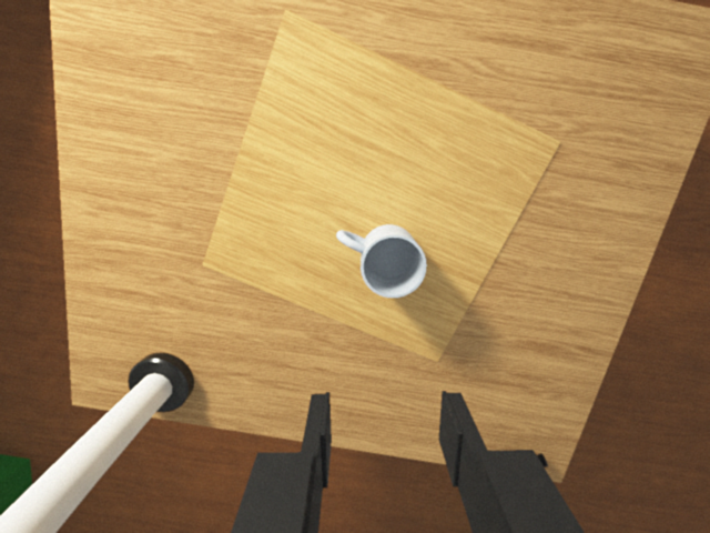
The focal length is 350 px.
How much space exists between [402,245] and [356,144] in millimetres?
141

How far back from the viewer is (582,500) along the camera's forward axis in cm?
149.0

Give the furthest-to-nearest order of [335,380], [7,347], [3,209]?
[7,347] → [3,209] → [335,380]

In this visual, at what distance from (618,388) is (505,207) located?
1339mm

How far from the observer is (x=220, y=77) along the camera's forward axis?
0.42 meters

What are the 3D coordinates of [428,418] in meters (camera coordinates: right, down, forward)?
(0.114, 0.233, 0.535)

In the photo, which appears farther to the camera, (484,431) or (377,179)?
(484,431)

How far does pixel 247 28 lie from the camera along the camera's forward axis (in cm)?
40.4

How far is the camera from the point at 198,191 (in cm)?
45.5

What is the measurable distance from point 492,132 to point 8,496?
218.9cm

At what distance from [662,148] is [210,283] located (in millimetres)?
609

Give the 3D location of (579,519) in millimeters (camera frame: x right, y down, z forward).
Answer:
(982, 1103, 1517)

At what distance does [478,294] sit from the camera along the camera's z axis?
0.48 meters

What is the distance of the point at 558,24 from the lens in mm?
395

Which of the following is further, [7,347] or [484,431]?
[7,347]

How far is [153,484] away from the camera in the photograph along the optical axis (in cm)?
153.0

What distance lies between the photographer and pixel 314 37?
404 millimetres
